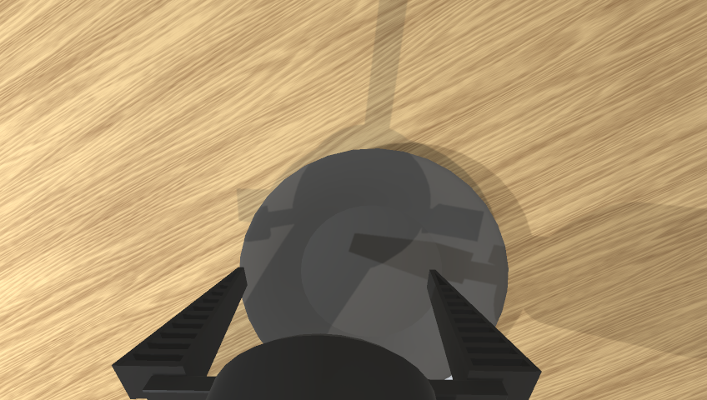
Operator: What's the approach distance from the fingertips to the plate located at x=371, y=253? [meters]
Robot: 0.047 meters
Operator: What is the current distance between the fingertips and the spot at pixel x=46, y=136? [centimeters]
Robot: 23.8 centimeters
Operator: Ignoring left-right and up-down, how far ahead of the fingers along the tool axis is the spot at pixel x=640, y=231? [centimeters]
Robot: 5.1 centimeters
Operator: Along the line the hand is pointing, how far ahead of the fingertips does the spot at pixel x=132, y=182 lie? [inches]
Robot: 2.7 inches
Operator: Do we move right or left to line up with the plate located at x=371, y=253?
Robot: right
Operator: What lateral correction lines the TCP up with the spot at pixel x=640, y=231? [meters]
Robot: right 0.217 meters
